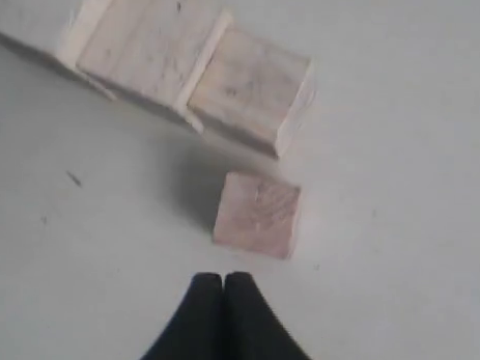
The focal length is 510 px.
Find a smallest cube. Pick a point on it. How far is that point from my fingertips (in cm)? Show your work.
Where the fingertips would meet: pixel (226, 312), depth: about 12.0 cm
Smallest cube: pixel (257, 214), depth: about 25.0 cm
Ahead = object depth - fingertip depth = 25.0 - 12.0 = 13.0 cm
Right of the fingertips: about 1.7 cm
Down from the fingertips: about -1.1 cm
Straight-line distance = sqrt(ahead^2 + right^2 + down^2) = sqrt(13.0^2 + 1.7^2 + (-1.1)^2) = 13.2 cm
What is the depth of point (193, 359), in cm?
8.0
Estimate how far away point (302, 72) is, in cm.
25.4
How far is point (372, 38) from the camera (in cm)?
30.3
